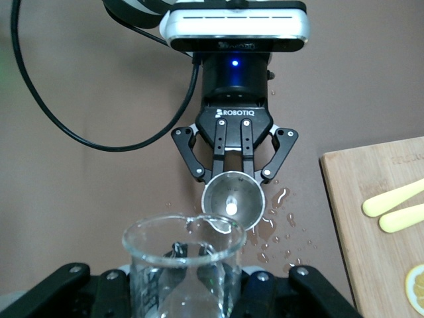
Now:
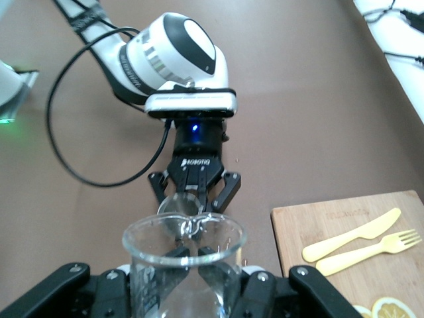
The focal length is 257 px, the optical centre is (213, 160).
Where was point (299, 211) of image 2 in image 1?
[358, 155]
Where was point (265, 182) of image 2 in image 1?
[311, 120]
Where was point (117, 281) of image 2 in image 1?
on the gripper
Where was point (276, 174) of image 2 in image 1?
[324, 109]
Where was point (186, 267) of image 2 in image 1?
moved
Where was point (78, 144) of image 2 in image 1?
[71, 83]
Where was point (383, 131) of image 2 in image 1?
out of view
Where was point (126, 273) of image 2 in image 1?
on the gripper
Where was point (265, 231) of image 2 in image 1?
[313, 180]
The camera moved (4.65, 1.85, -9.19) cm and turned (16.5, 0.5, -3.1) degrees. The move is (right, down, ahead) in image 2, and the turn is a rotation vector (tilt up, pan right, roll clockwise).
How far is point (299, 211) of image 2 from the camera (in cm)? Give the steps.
Match in image 1: (358, 155)
Lens distortion: small
With the camera's turn undone = (358, 155) rotated by (-16.5, -0.5, 3.1) degrees = (359, 239)
Shift in x = 359 - 299 = 60 px
Pixels from centre = 359 - 213 = 146 px
Depth = (focal length × move right - pixels from centre × move ahead) / shift = (257 × 4.65 - 146 × (-9.19)) / 60 = (1195.05 - (-1341.74)) / 60 = 2536.79 / 60 = 42.3 cm
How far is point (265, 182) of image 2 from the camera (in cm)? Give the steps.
Match in image 1: (311, 120)
Lens distortion: small
With the camera's turn undone = (311, 120) rotated by (-16.5, -0.5, 3.1) degrees = (308, 200)
Shift in x = 308 - 265 = 43 px
Pixels from centre = 308 - 213 = 95 px
Depth = (focal length × move right - pixels from centre × move ahead) / shift = (257 × 4.65 - 95 × (-9.19)) / 43 = (1195.05 - (-873.05)) / 43 = 2068.1 / 43 = 48.1 cm
